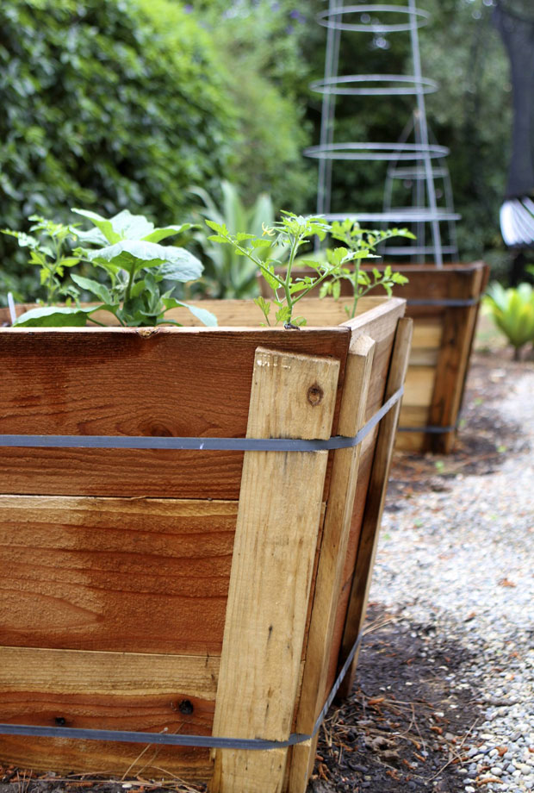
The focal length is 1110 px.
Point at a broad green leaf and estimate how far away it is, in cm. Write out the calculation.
Position in the image: (149, 259)
Opposite edges: (86, 252), (201, 266)
Apparent span = sqrt((201 - 86)^2 + (266 - 252)^2) = 116 px
Actual span: about 14.6 cm
Depth = focal length * actual span / apparent span = 1110 * 14.6 / 116 = 139.7 cm
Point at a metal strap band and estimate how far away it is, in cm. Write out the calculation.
Position in the image: (443, 302)
Opposite edges: (406, 302), (479, 302)
Apparent span = 479 - 406 = 73 px
Actual span: about 18.0 cm
Depth = focal length * actual span / apparent span = 1110 * 18.0 / 73 = 273.7 cm
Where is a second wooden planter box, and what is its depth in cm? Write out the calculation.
Position in the image: (436, 348)
Opposite edges: (427, 450), (444, 265)
Apparent span = sqrt((444 - 427)^2 + (450 - 265)^2) = 186 px
Actual span: about 47.3 cm
Depth = focal length * actual span / apparent span = 1110 * 47.3 / 186 = 282.3 cm
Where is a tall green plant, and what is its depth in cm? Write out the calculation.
Position in the image: (122, 275)
Opposite edges: (14, 323), (195, 256)
Apparent span = sqrt((195 - 14)^2 + (323 - 256)^2) = 193 px
Actual span: about 25.3 cm
Depth = focal length * actual span / apparent span = 1110 * 25.3 / 193 = 145.5 cm
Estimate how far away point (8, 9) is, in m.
2.689
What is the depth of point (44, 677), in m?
1.349
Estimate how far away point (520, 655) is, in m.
1.756
